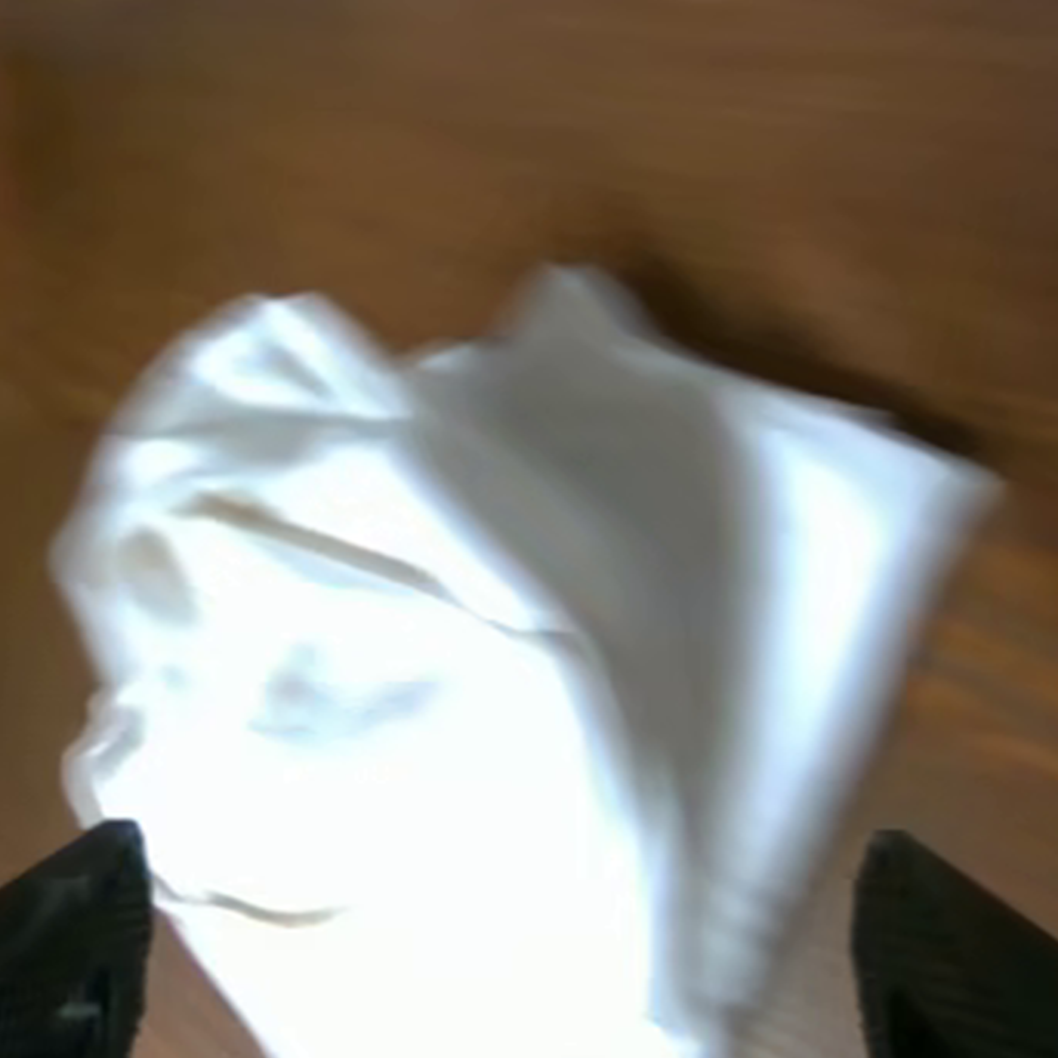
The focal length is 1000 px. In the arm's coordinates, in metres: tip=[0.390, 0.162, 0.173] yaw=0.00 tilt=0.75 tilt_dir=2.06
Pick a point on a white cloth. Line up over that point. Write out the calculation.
White cloth: at (501, 587)
Where the gripper would land: (787, 817)
Offset right in the image ≈ -0.045 m
Offset up in the image ≈ 0.049 m
Image right, in the arm's axes = (cos(yaw), sin(yaw)) = (cos(0.00), sin(0.00)) = (1.000, 0.000)
Image up, in the arm's axes = (-sin(yaw), cos(yaw)) = (0.000, 1.000)
Move = offset right · image right + offset up · image up = -0.045 · (1.000, 0.000) + 0.049 · (0.000, 1.000) = (-0.045, 0.049) m
Goal = tip + move = (0.390, 0.162) + (-0.045, 0.049) = (0.345, 0.211) m
Length of the move = √((-0.045)² + 0.049²) = 0.067 m
Lined up before moving (within 0.02 m)? 0.067 ≥ 0.02, so no
